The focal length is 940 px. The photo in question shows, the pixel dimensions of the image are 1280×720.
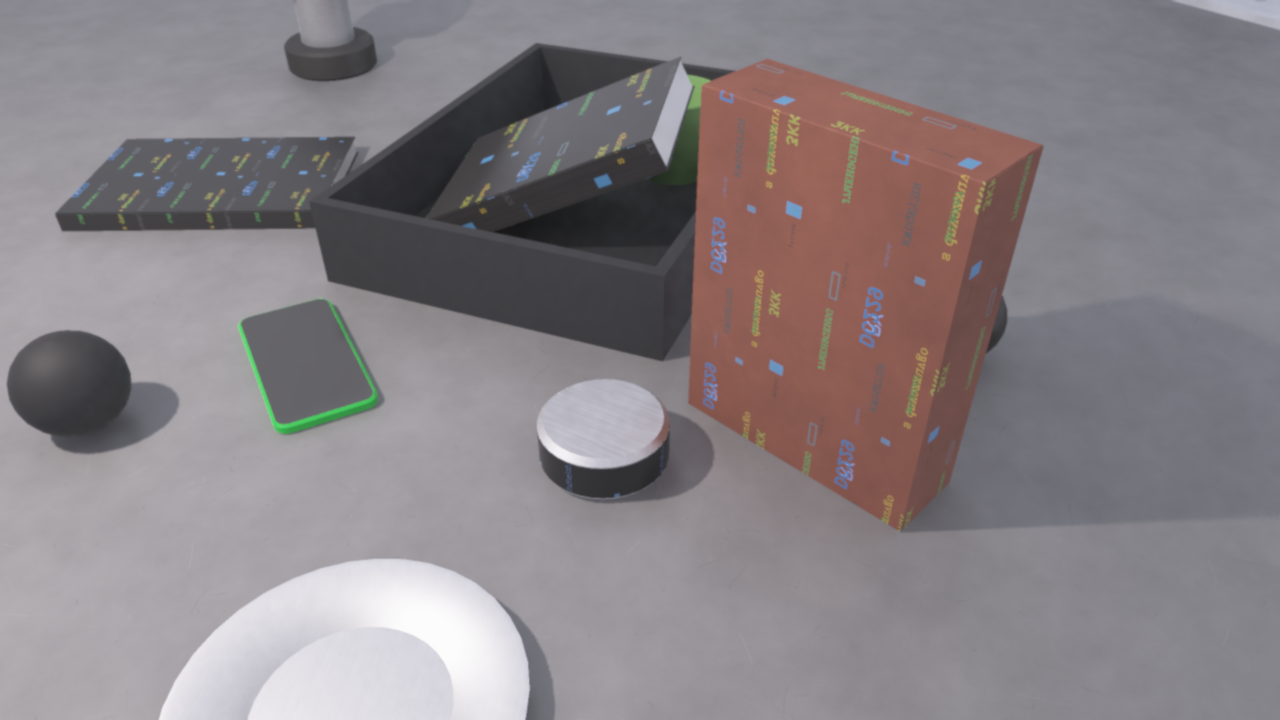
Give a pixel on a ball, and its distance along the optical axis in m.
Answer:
[69, 383], 0.594 m

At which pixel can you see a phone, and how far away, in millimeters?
(306, 366), 685 millimeters

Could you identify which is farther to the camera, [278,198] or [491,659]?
[278,198]

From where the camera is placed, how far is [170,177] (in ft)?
2.96

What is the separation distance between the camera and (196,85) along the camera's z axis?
114.0cm

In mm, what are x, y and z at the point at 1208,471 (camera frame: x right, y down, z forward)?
(369, 72, 611)

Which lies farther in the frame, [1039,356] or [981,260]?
[1039,356]

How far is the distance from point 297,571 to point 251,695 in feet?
0.28

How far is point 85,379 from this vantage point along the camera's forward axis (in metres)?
0.60

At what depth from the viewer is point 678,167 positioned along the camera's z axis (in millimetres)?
911

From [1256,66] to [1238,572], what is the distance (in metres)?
0.93

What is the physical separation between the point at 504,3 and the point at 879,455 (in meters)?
1.09

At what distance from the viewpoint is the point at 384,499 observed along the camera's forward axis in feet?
1.94

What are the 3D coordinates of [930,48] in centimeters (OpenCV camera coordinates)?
(38.5, -41.3, 124.7)

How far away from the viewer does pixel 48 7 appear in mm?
1382

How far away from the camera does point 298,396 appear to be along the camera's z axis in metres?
0.66

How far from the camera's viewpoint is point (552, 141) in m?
0.81

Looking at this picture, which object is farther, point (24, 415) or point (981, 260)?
point (24, 415)

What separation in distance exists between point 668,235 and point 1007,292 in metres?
0.29
